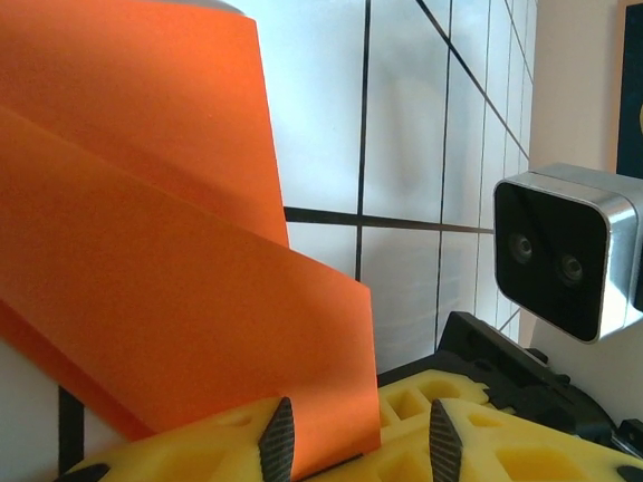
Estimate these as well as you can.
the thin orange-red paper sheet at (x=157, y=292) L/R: left
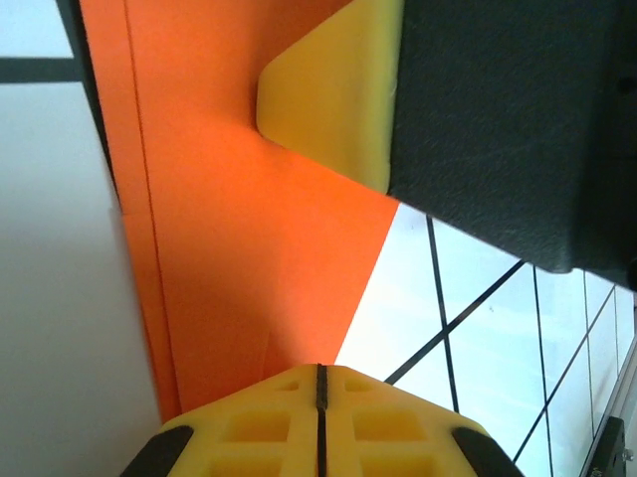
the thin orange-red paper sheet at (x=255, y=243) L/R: left
